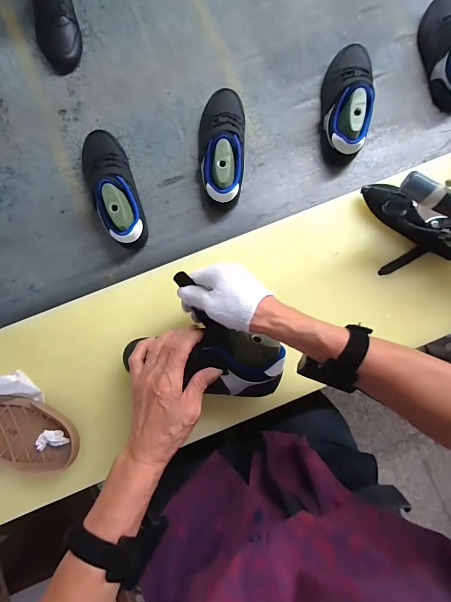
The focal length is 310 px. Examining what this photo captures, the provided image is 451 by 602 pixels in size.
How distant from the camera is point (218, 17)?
59.1cm

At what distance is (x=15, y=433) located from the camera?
0.453 meters

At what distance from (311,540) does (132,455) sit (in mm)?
210

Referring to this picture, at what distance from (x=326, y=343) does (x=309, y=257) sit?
0.716ft

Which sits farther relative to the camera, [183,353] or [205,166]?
[205,166]

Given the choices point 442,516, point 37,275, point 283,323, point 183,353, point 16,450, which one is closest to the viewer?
point 283,323

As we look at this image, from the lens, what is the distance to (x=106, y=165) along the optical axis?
493mm

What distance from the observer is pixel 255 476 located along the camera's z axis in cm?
44.9

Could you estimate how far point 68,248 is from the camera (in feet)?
1.824

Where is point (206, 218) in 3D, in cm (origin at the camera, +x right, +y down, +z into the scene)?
(-3.4, -14.9, 56.0)

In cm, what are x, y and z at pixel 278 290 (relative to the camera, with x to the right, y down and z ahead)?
(8.7, -1.7, 50.8)

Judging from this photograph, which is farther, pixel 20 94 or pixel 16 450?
pixel 20 94

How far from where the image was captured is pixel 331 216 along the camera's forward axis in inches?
19.27

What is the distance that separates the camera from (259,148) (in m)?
0.576

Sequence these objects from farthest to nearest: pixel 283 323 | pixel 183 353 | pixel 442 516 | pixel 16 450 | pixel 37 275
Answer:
1. pixel 442 516
2. pixel 37 275
3. pixel 16 450
4. pixel 183 353
5. pixel 283 323

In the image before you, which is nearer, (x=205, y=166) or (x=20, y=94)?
(x=205, y=166)

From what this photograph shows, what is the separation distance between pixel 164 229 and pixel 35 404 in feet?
1.127

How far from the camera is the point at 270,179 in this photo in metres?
0.571

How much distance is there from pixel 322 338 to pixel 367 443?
1.076 metres

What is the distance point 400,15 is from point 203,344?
0.721 meters

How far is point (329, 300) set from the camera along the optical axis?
503mm

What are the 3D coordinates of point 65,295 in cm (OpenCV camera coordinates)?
(-28.4, -1.0, 54.9)

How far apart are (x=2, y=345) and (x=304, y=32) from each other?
0.754 m
